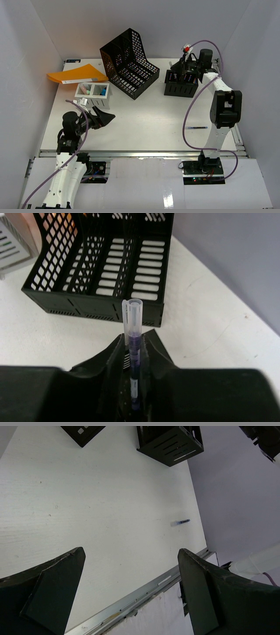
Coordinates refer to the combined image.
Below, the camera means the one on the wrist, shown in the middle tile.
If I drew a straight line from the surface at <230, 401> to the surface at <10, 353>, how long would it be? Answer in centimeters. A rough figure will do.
42
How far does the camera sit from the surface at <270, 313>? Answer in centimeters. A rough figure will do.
34
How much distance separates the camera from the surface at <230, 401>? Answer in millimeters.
30
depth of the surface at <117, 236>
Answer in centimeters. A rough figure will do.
46
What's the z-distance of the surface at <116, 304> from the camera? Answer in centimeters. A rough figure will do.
29
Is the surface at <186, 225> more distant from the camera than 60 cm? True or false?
false
